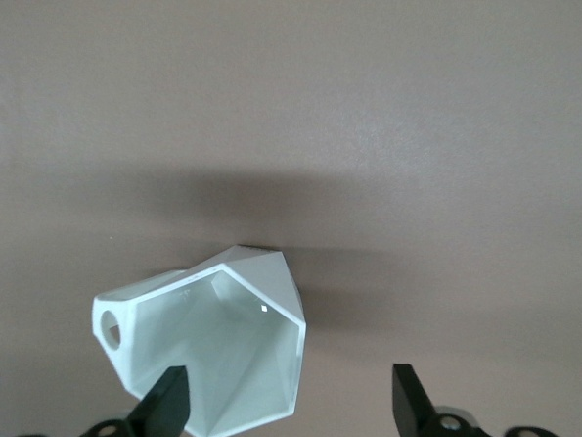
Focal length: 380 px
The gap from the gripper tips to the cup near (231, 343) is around 8 centimeters.
